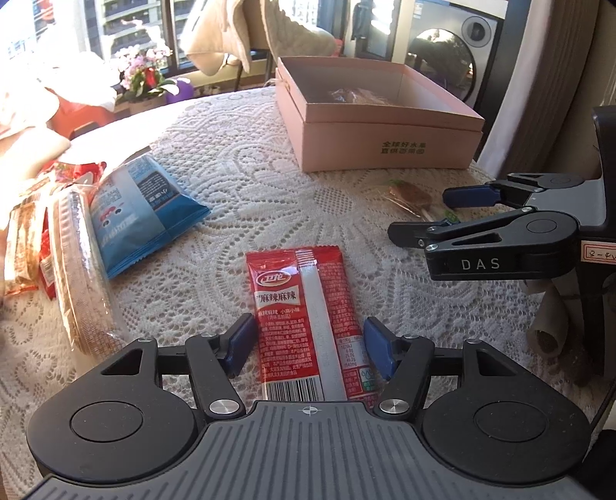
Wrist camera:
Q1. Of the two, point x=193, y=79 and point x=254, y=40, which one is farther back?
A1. point x=193, y=79

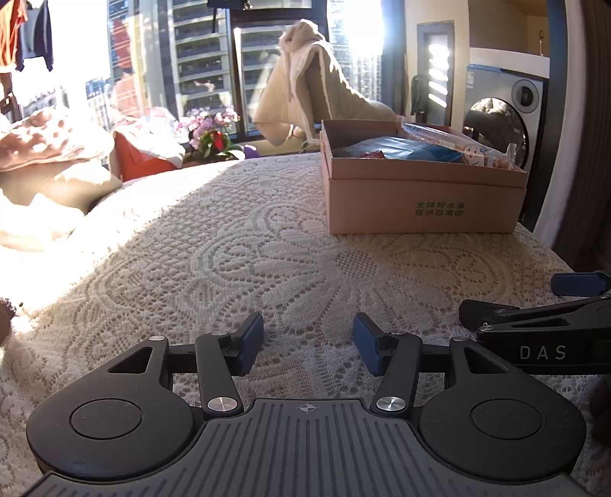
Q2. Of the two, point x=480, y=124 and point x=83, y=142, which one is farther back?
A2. point x=480, y=124

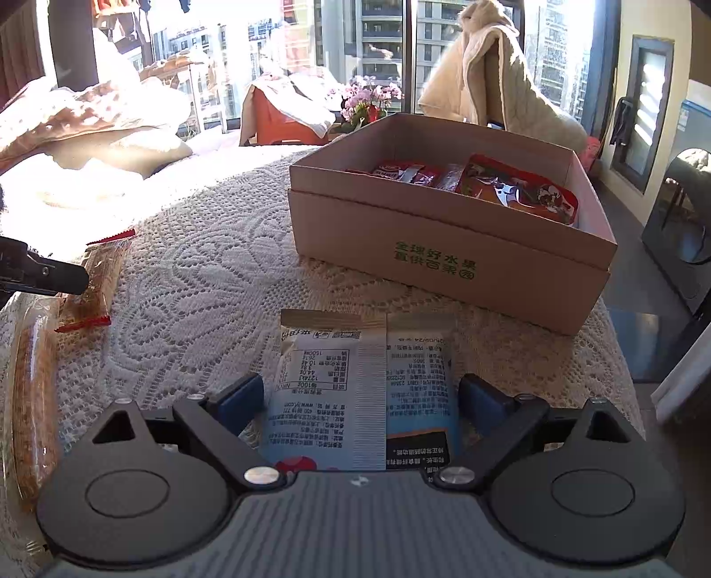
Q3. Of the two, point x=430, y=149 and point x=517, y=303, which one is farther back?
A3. point x=430, y=149

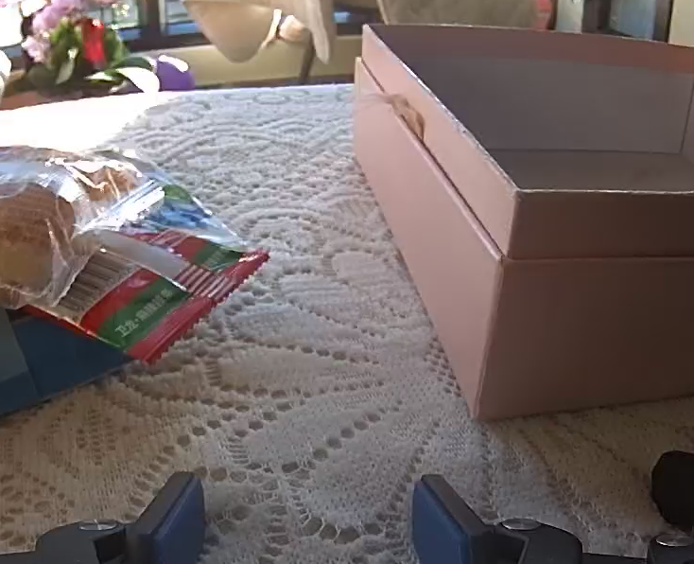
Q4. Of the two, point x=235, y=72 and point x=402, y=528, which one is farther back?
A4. point x=235, y=72

